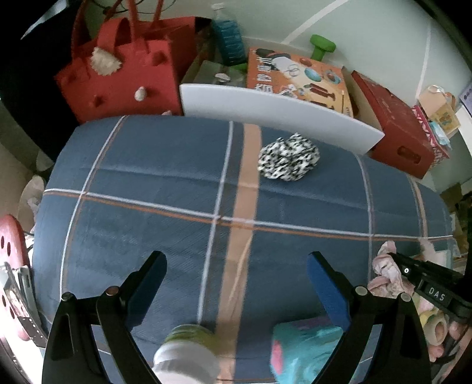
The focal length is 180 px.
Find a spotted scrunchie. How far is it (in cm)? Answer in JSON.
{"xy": [289, 161], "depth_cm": 21.7}
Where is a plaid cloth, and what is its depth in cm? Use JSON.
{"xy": [147, 165], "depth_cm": 22.3}
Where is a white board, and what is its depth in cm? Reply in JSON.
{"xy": [265, 111], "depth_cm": 27.5}
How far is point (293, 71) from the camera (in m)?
0.295
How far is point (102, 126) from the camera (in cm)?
24.5
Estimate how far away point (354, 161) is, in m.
0.270
